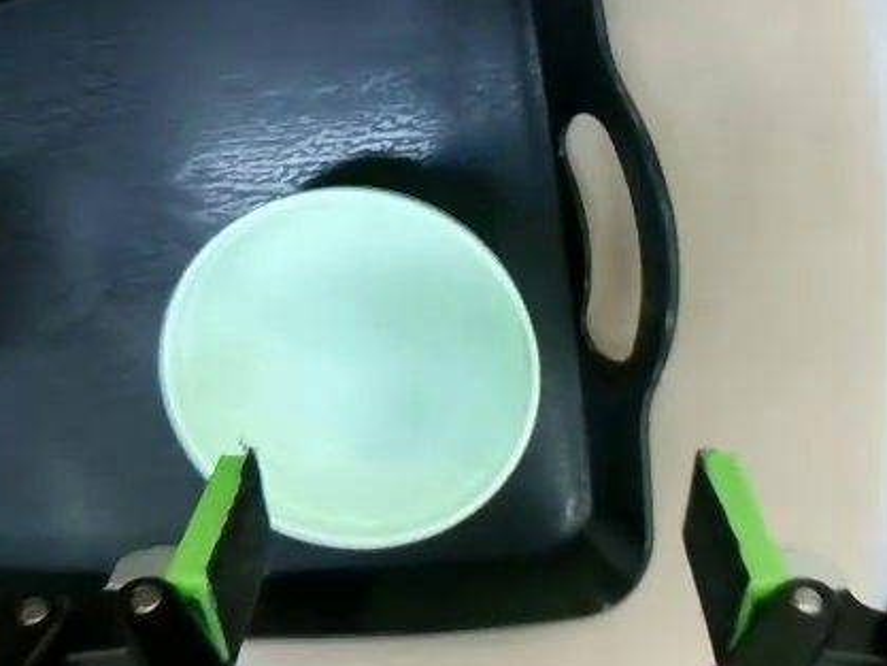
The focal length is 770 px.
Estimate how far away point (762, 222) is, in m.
0.264
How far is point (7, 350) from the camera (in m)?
0.284
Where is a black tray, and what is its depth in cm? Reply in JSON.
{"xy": [356, 9], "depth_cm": 24.8}
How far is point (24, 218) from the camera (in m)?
0.270
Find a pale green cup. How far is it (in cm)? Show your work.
Position in the image: (345, 335)
Endpoints: (203, 250), (504, 480)
Size in pixels = sqrt((504 - 203)^2 + (480 - 250)^2) = 379 px
True size ≈ 11.2 cm
Depth = focal length * true size / size in pixels = 770 * 11.2 / 379 = 22.8 cm
